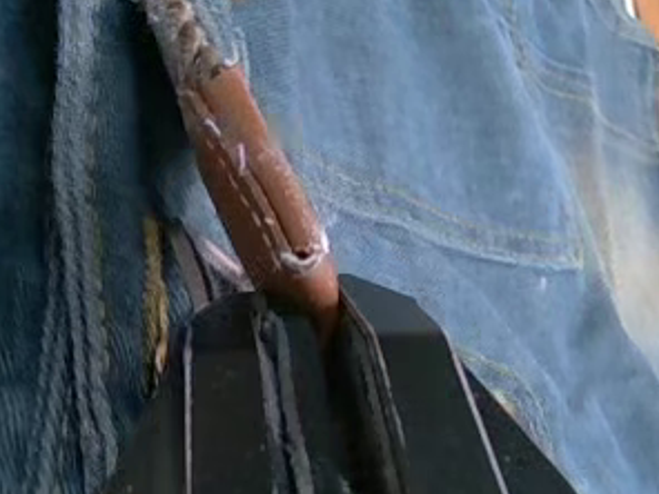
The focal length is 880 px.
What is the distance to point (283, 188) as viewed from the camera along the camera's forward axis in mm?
87

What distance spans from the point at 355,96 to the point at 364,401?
0.155 m

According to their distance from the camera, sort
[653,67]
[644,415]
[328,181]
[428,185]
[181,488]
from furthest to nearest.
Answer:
[653,67], [644,415], [428,185], [328,181], [181,488]

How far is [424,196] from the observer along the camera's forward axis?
234mm

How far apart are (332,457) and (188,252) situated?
0.046 metres

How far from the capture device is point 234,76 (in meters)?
0.092

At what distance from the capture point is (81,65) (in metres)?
0.105

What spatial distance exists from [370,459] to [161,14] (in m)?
0.059

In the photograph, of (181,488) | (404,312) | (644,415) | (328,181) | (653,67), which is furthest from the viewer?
(653,67)

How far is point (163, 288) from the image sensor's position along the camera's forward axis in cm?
10.4

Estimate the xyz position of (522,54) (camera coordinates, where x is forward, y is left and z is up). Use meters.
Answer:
(0.329, -0.069, 0.069)

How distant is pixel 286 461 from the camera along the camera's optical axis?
6.6 cm

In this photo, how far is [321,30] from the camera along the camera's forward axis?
0.699ft

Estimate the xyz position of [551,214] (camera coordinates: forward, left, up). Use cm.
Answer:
(29.9, -7.2, 1.0)

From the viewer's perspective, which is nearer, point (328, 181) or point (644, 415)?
point (328, 181)

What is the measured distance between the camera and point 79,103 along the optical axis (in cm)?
10.4

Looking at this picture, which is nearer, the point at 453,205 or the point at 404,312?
the point at 404,312

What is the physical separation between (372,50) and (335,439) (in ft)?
0.581

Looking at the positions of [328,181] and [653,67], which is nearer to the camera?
[328,181]

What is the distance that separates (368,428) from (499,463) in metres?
0.010

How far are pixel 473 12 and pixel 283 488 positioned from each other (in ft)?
0.805

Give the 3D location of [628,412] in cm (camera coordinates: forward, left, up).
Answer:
(30.4, -10.0, -5.6)

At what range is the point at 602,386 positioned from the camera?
0.980ft
